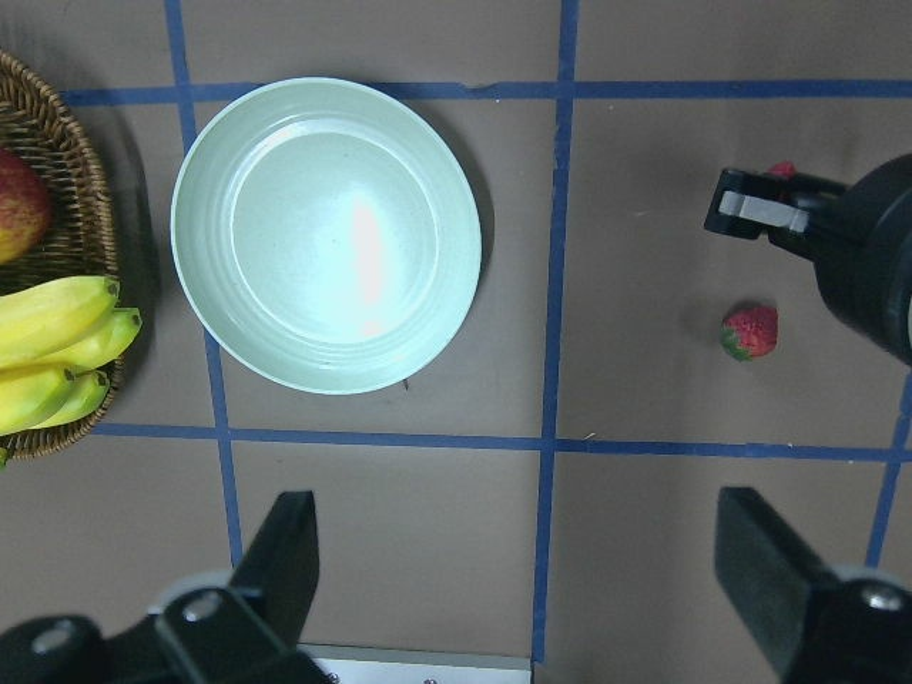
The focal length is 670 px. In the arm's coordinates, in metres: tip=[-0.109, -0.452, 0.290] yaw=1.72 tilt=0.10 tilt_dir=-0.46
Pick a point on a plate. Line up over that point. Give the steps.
Plate: at (328, 234)
Where the gripper would land: (520, 272)
Gap right in the image ~ -0.124 m
Gap up in the image ~ 0.027 m
Image right, in the arm's axes = (cos(yaw), sin(yaw)) = (cos(1.72), sin(1.72)) = (-0.149, 0.989)
Image up, in the arm's axes = (-sin(yaw), cos(yaw)) = (-0.989, -0.149)
Move = gap right * image right + gap up * image up = -0.124 * (-0.149, 0.989) + 0.027 * (-0.989, -0.149) = (-0.008, -0.127) m
New position = tip + move = (-0.109, -0.452) + (-0.008, -0.127) = (-0.117, -0.579) m
Distance to move = sqrt((-0.008)**2 + (-0.127)**2) = 0.127 m
Lined up already (within 0.02 m)? 0.127 >= 0.02, so no
